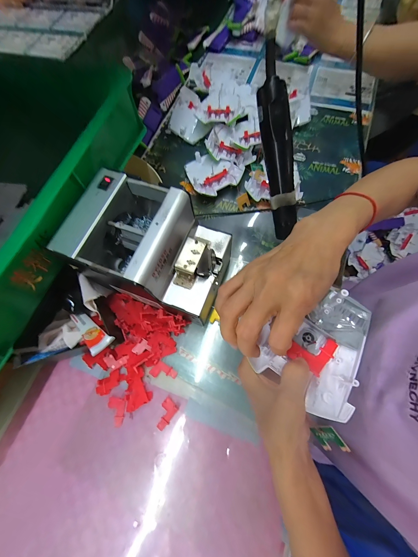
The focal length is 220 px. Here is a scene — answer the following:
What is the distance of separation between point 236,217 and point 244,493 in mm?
404

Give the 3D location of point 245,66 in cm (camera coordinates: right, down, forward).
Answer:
(9.0, -52.4, 53.5)

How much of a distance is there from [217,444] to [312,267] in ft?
0.88

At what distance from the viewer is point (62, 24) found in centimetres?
65.7

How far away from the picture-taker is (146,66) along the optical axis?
21.14 inches

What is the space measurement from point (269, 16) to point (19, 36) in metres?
0.92

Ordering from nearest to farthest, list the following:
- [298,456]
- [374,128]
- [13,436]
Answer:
[298,456]
[13,436]
[374,128]

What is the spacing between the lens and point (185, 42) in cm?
58.2

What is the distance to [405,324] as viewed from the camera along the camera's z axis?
22.4 centimetres

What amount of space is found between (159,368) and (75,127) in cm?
41.0

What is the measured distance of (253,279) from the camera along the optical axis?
0.18 meters

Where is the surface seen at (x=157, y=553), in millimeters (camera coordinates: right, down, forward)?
(-61, 324, 256)

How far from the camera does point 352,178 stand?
1.368 feet

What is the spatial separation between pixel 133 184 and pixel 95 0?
35.46 inches

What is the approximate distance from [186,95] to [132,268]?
0.46 metres

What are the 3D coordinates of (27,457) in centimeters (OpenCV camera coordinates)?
(-24.5, 24.0, 29.3)

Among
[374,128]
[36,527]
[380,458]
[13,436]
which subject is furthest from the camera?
[374,128]

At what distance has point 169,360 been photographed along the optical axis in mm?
328

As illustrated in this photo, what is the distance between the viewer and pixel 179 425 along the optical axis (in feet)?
0.98

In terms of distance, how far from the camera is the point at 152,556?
25.6cm

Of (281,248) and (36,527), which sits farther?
(36,527)

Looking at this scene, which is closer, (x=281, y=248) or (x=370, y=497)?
(x=281, y=248)

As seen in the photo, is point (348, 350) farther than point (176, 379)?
No
